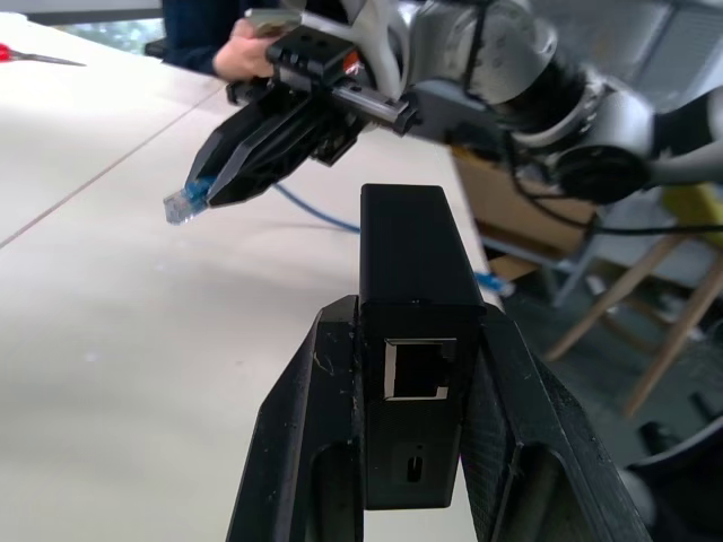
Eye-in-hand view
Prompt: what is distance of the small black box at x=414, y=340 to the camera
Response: 77 mm

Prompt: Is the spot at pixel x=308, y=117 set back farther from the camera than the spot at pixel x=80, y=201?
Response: no

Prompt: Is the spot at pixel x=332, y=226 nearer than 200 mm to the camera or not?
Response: no

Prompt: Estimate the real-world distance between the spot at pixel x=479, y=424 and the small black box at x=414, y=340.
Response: 17 mm

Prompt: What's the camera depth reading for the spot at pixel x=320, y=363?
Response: 71 mm

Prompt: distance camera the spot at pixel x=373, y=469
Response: 88 mm

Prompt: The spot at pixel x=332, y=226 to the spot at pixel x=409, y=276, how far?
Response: 338 mm

